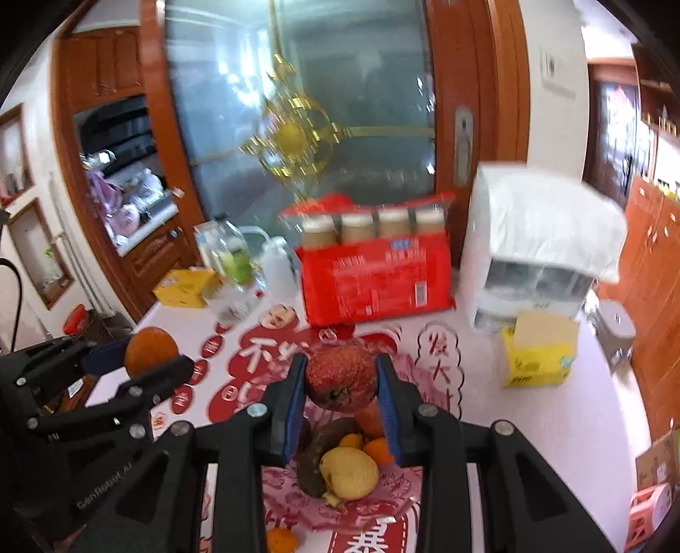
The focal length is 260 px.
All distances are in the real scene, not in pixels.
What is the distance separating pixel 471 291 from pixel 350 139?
1.225 feet

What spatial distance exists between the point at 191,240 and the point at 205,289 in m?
0.20

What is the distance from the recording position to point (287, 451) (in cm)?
6.5

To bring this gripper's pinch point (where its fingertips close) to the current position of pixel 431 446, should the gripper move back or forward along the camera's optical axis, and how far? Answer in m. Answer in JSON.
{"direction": "back", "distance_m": 0.068}

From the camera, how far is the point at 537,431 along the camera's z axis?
275 mm

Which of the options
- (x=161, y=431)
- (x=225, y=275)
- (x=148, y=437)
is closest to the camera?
(x=148, y=437)

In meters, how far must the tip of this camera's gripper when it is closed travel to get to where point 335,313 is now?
0.34

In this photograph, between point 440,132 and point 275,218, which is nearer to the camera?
point 440,132

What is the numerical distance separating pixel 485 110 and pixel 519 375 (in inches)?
18.31

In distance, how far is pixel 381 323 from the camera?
49.5 cm

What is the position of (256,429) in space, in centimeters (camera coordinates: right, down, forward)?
(-2.6, 4.2, 6.9)

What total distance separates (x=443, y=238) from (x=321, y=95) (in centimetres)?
36.9

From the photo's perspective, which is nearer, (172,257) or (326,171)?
(326,171)

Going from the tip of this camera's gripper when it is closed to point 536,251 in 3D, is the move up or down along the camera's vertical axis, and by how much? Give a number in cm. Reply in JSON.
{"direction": "up", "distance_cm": 9.3}

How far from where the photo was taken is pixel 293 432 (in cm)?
7.4

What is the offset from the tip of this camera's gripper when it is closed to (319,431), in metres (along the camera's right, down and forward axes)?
(-0.030, 0.149, 0.184)

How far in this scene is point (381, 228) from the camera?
0.43m

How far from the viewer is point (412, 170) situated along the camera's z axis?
0.48 meters

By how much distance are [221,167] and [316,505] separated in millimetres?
699

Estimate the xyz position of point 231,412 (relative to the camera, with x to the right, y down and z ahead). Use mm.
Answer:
(-183, 200, 373)

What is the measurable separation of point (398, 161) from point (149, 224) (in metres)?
1.45

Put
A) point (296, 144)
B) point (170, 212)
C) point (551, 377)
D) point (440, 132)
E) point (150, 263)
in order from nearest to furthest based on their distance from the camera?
point (551, 377) < point (440, 132) < point (296, 144) < point (150, 263) < point (170, 212)

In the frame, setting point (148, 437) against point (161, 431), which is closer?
point (148, 437)

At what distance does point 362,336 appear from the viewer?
0.48 m

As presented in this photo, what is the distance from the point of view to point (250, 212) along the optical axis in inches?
24.35

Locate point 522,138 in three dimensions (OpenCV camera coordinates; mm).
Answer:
(341, -289, 334)

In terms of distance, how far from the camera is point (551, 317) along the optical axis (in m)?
0.33
